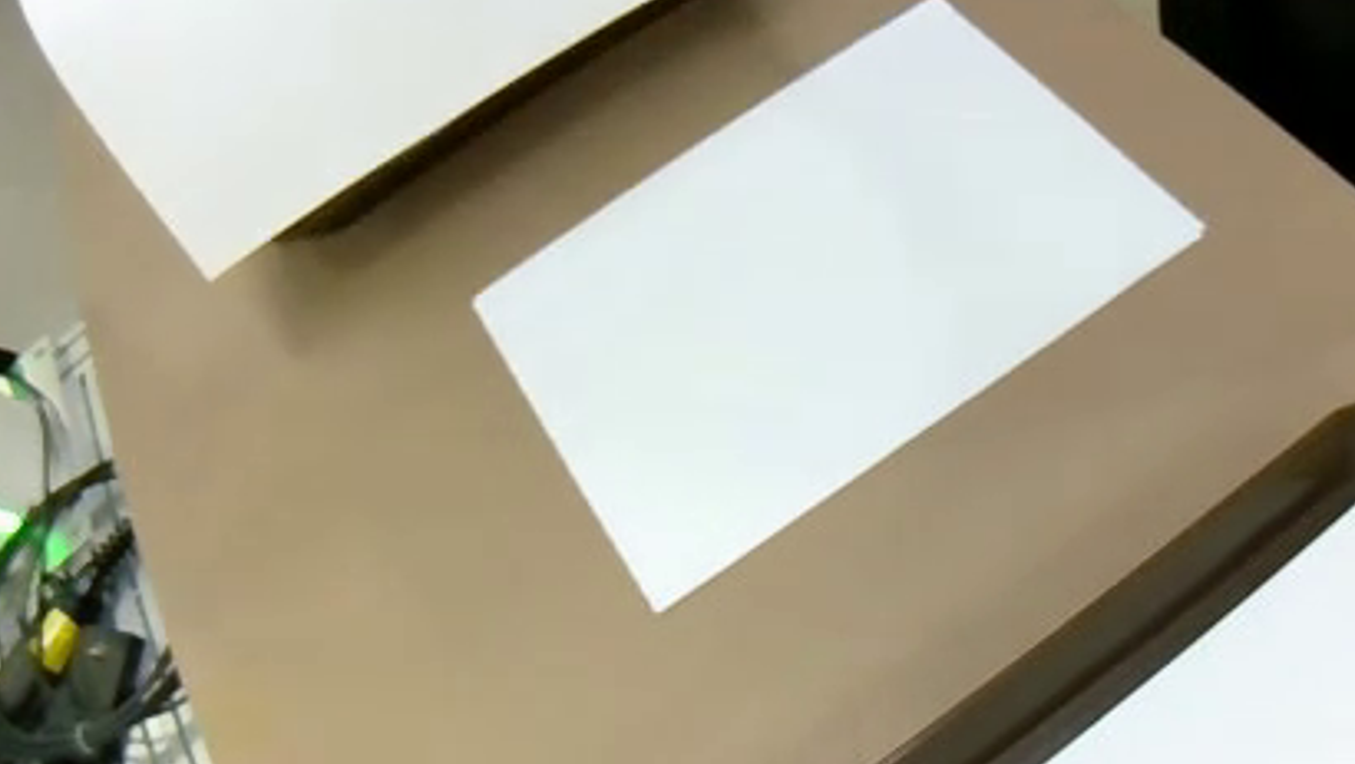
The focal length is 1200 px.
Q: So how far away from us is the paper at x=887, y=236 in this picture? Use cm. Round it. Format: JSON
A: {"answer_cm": 55}
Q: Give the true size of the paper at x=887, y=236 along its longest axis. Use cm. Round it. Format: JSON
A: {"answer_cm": 30}
